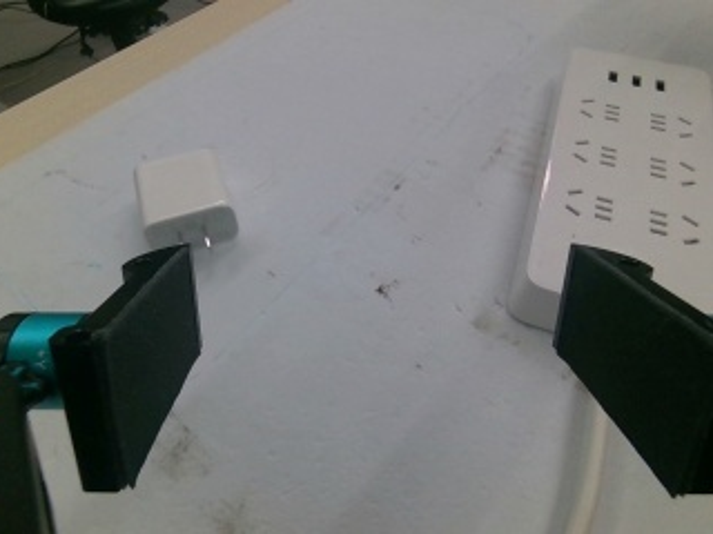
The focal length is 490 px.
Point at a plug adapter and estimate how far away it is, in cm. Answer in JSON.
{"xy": [188, 214], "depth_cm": 24.4}
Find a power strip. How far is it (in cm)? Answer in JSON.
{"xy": [627, 196], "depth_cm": 24.3}
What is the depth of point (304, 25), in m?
0.413
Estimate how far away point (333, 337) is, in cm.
23.0
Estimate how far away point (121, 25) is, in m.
1.099
